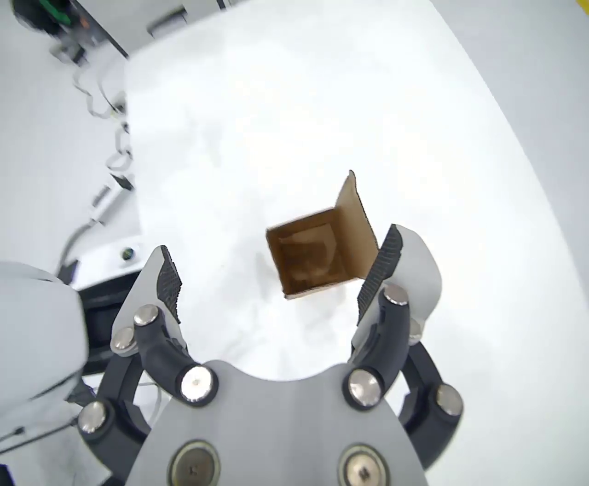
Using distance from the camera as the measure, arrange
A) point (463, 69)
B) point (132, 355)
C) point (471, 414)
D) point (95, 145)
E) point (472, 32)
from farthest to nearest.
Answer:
point (95, 145), point (472, 32), point (463, 69), point (471, 414), point (132, 355)

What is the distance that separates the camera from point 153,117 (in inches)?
15.73

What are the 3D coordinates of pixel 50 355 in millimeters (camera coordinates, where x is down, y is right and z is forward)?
(167, -334, 294)

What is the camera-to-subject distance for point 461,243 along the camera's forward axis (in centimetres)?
28.2

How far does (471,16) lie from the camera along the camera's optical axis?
0.964m

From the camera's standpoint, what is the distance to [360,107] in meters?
0.335

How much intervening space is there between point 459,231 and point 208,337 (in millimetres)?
387

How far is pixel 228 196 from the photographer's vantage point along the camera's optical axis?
1.169 ft

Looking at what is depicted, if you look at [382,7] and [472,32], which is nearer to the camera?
[382,7]

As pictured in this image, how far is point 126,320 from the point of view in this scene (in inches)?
3.29

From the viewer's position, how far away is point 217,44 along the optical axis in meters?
0.391

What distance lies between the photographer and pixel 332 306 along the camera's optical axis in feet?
1.001

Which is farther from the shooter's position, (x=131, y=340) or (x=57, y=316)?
(x=57, y=316)

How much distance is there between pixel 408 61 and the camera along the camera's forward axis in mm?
328

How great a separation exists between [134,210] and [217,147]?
101.5 cm

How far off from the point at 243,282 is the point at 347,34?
1.471ft

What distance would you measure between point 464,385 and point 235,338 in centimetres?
30.9

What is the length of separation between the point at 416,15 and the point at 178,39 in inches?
17.35

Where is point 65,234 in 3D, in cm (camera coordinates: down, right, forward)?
(-2.7, -125.0, 121.3)

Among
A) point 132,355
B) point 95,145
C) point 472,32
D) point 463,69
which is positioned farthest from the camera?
point 95,145

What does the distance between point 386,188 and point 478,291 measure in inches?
7.11

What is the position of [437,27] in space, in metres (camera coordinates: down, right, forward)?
(-0.350, 0.256, 0.325)

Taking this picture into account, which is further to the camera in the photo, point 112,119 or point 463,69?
point 112,119
